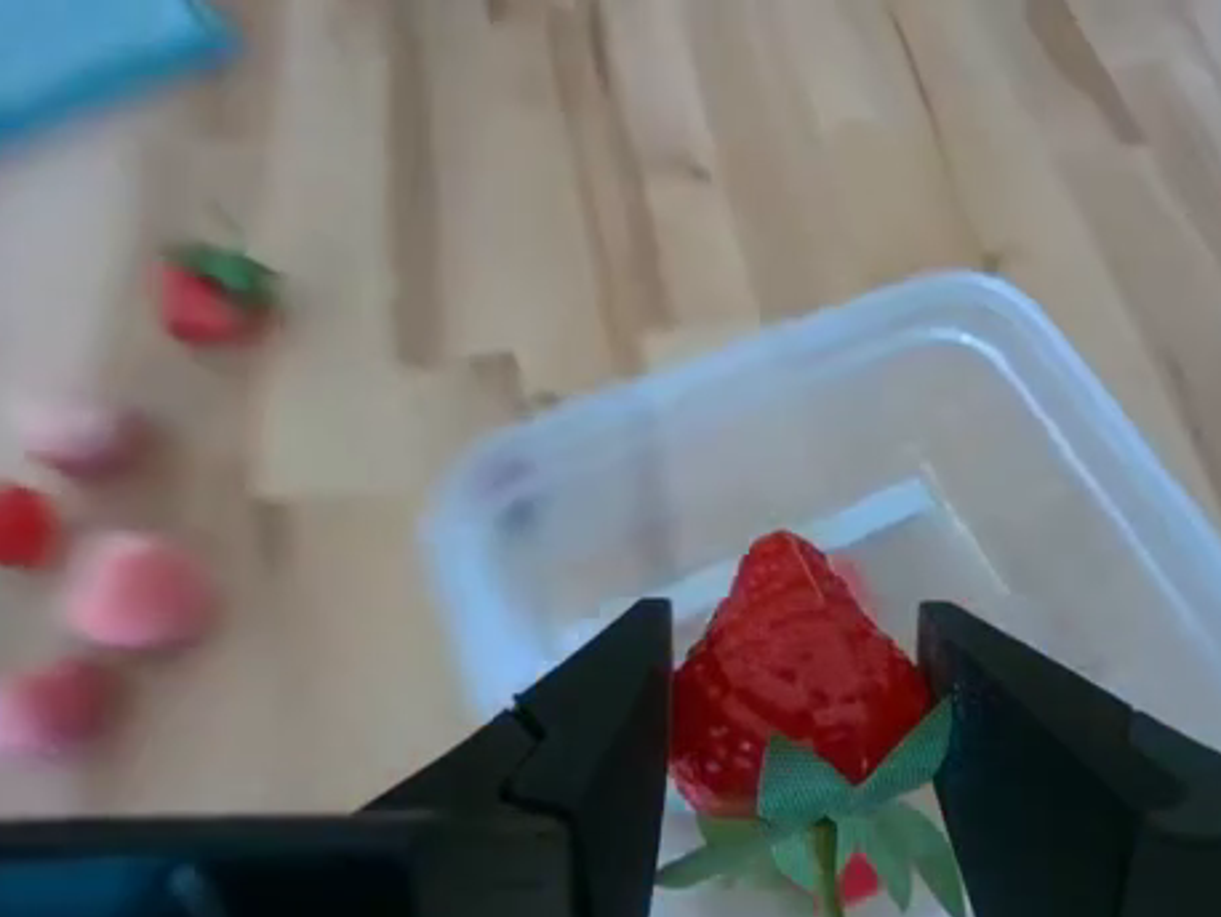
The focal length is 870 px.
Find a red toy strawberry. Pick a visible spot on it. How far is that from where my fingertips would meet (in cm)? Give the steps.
Where the fingertips would meet: at (793, 638), depth ≈ 11.0 cm
Red toy strawberry: at (217, 283), depth ≈ 28.8 cm
Forward = object depth − fingertip depth = 28.8 − 11.0 = 17.8 cm
Right of the fingertips ≈ -17.7 cm
Down from the fingertips ≈ -8.8 cm
Distance = √(forward² + right² + down²) = √(17.8² + (-17.7)² + (-8.8)²) = 26.6 cm
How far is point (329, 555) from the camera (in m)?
0.270
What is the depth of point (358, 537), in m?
0.273
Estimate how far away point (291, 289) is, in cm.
31.7
